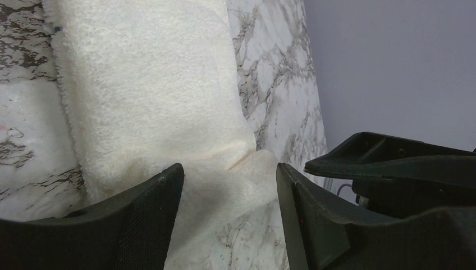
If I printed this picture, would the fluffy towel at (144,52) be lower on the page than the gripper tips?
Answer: no
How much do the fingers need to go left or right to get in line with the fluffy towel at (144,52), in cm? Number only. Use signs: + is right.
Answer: -4.7
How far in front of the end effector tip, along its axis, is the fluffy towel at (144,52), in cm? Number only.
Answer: 4.5
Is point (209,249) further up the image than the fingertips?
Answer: no
